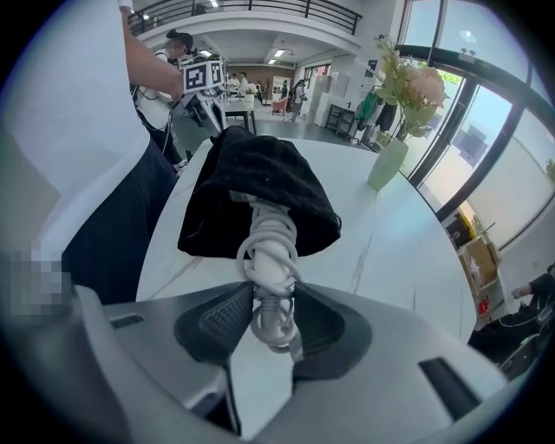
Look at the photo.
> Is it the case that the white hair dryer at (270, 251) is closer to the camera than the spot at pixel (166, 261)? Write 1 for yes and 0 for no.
1
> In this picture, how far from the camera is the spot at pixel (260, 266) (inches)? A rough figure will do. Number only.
4
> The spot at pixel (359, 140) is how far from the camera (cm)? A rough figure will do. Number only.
278
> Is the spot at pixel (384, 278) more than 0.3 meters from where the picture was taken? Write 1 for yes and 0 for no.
0
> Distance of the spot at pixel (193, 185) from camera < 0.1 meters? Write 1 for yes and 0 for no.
0
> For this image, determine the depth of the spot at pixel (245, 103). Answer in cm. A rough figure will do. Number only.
102
